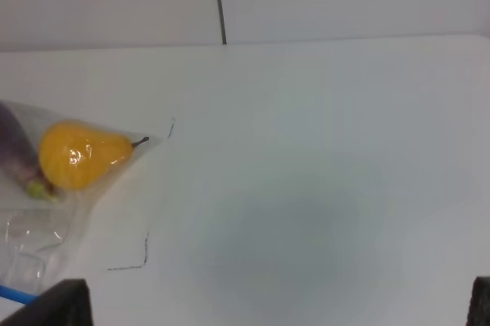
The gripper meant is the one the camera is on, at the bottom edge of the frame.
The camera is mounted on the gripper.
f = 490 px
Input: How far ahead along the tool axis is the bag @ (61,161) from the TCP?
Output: 38.0 cm
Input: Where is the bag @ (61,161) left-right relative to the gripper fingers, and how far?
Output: Left 20.7 cm
